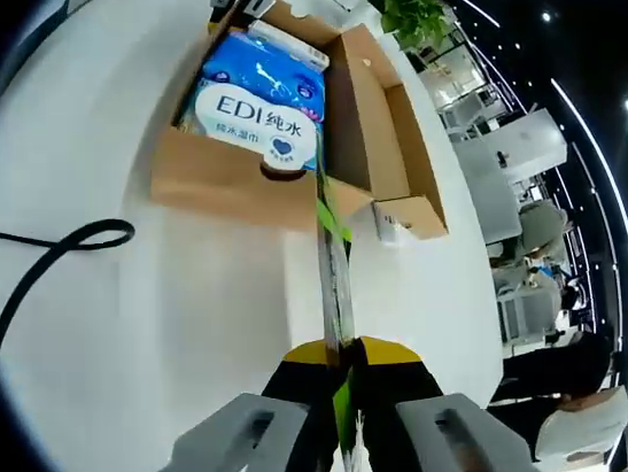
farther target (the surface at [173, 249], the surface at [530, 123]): the surface at [530, 123]
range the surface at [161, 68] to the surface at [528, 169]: 5.07 meters
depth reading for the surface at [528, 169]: 3.00 meters
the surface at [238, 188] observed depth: 0.16 meters
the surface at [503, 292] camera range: 1.60 meters
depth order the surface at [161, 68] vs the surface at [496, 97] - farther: the surface at [496, 97]
